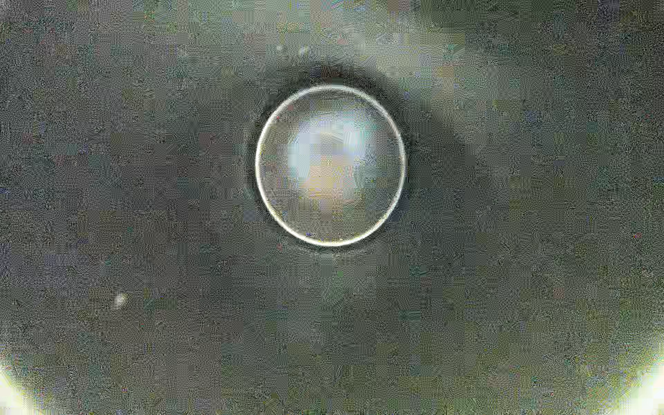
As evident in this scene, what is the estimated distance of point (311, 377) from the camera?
0.219 feet

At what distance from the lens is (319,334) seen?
80mm

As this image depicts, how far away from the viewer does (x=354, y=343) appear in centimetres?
7.7

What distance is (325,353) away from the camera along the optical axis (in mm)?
75

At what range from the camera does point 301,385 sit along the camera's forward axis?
0.209ft

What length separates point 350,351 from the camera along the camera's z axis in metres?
0.076
